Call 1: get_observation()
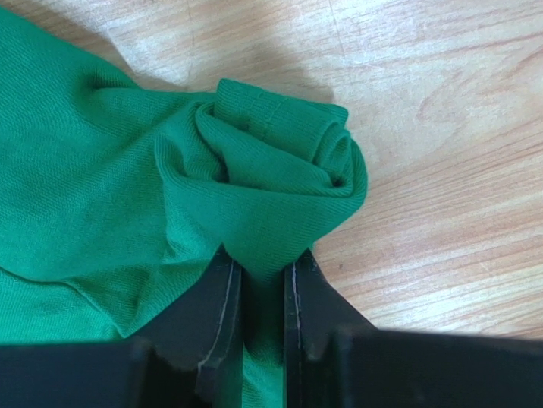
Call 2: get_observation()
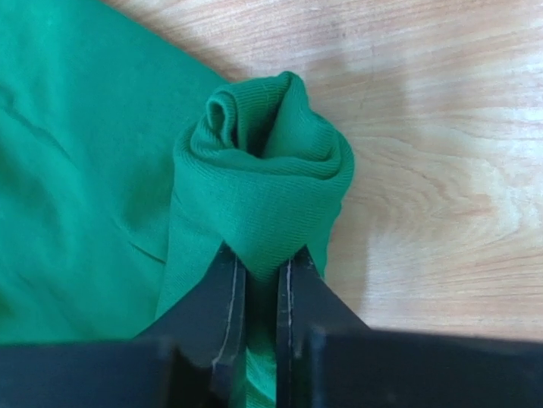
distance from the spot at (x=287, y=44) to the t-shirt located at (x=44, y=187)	12.0 cm
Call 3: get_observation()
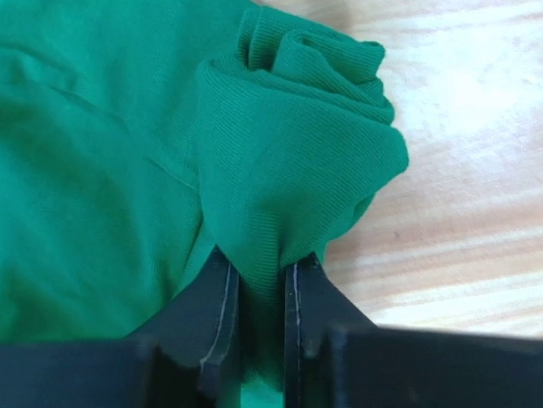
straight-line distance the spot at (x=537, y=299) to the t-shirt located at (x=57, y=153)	18.8 cm
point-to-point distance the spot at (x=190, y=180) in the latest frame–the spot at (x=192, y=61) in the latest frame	4.1 cm
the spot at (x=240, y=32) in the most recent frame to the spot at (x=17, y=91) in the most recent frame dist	9.4 cm
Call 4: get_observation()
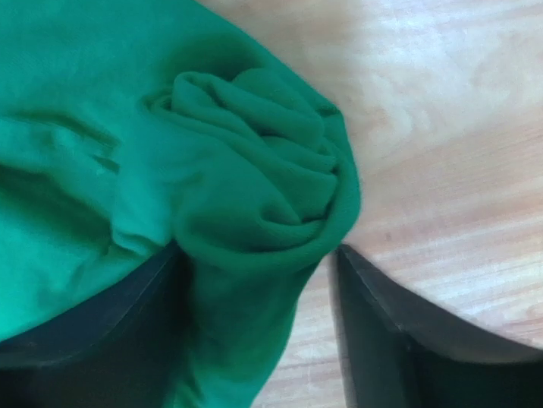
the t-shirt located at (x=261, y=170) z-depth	12.8 cm
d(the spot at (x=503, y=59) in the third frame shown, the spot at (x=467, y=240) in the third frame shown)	6.3 cm
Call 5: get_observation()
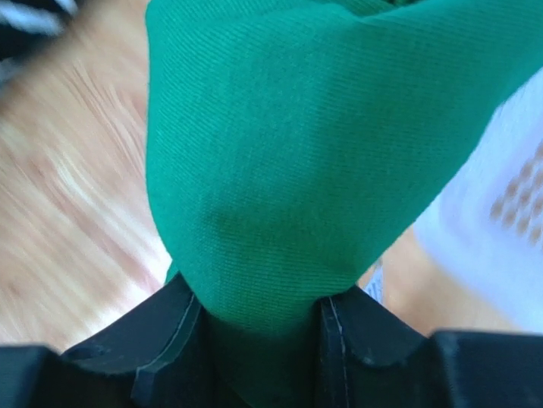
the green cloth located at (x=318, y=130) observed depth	9.5 cm
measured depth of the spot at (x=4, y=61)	41.9 cm
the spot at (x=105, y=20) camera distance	43.6 cm
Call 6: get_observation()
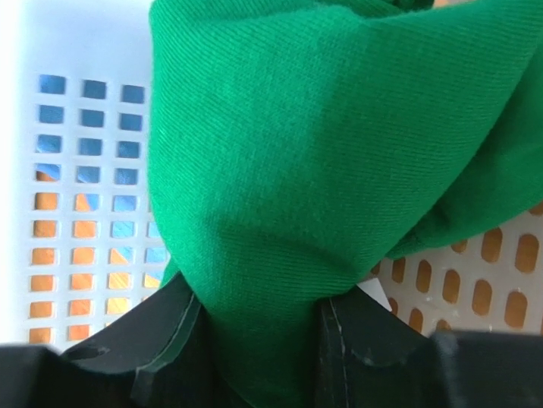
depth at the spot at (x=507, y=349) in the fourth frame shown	6.9 cm
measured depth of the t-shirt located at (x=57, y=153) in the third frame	18.6 cm
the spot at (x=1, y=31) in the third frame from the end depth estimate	13.6 cm
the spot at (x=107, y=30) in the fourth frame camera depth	13.5 cm
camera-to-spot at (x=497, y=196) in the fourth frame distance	16.6 cm
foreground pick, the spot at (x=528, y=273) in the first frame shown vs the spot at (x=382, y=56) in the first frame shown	the spot at (x=382, y=56) in the first frame shown
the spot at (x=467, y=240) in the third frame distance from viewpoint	17.7 cm
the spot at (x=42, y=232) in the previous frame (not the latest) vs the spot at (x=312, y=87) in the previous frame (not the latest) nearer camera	the spot at (x=312, y=87) in the previous frame (not the latest)
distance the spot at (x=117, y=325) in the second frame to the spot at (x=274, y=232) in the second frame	12.5 cm
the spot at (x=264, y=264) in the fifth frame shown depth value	10.0 cm
